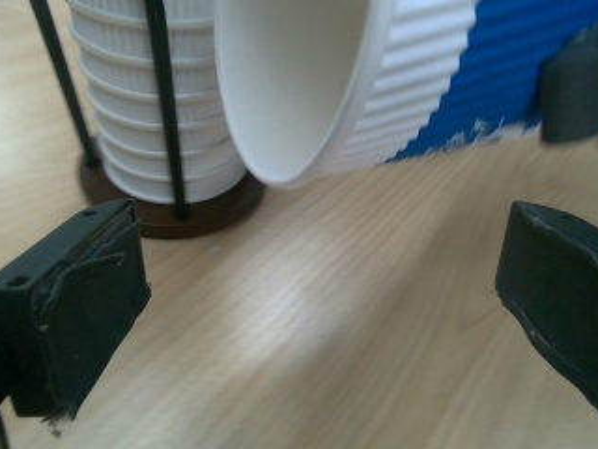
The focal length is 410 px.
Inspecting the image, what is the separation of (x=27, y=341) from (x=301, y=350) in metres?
0.13

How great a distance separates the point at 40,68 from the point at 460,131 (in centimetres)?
33.3

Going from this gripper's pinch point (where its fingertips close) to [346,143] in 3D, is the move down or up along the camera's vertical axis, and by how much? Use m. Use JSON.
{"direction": "up", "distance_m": 0.023}

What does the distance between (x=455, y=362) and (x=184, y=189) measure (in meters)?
0.15

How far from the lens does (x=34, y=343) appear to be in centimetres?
6.2

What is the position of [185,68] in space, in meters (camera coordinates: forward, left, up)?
(0.159, 0.045, 0.061)

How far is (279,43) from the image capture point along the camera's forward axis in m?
0.12

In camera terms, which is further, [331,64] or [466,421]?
[466,421]

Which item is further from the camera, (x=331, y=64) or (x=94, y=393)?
(x=94, y=393)

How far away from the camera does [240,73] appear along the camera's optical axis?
12.6 cm

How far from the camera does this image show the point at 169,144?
0.17 metres

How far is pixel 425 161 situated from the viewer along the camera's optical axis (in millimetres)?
286

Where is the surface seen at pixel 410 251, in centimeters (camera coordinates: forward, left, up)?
(22.5, -6.1, -1.5)

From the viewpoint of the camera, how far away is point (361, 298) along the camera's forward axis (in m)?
0.20

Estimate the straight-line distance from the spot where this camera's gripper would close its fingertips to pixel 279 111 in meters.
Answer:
0.04

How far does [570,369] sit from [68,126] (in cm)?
28.9

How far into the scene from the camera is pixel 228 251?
208mm

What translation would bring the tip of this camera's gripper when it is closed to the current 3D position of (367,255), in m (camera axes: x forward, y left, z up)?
(0.105, -0.028, -0.009)

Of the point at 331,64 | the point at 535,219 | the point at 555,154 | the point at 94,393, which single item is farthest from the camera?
the point at 555,154

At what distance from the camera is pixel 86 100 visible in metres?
0.29

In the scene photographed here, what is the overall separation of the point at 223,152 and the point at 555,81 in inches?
5.86

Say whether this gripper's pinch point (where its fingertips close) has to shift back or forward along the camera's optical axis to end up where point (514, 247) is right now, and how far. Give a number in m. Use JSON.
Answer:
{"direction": "back", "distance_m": 0.025}

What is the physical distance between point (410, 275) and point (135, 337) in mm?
136

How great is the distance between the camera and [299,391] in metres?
0.16

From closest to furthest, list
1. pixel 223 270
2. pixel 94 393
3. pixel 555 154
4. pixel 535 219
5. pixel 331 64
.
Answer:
pixel 535 219 → pixel 331 64 → pixel 94 393 → pixel 223 270 → pixel 555 154

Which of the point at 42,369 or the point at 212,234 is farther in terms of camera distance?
the point at 212,234

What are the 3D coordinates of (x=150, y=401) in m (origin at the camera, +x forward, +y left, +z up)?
(0.154, 0.057, -0.068)
